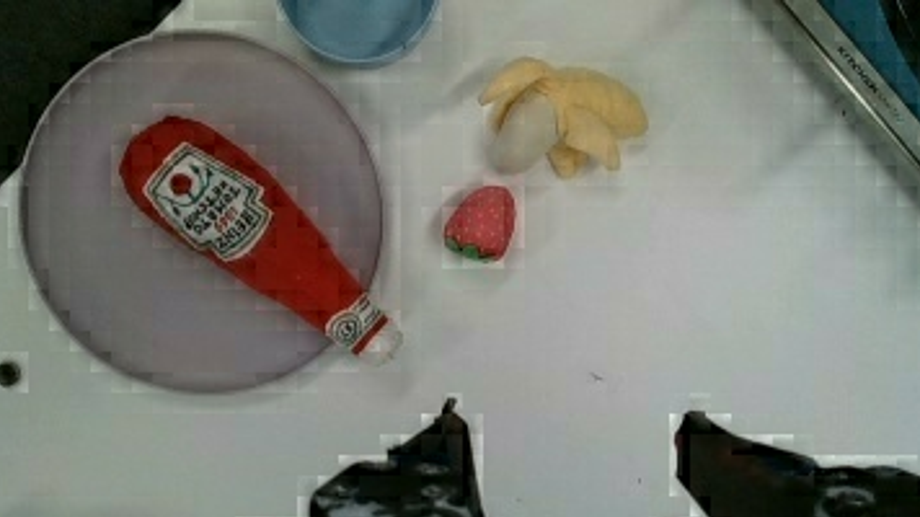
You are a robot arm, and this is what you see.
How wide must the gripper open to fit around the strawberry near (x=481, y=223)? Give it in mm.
43 mm
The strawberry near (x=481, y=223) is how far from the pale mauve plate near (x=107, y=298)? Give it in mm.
263 mm
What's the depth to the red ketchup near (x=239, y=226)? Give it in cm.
52.1 cm
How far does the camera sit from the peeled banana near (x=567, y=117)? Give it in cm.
54.8 cm
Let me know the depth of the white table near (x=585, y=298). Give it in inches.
22.5 in
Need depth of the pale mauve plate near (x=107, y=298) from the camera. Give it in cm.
54.9 cm
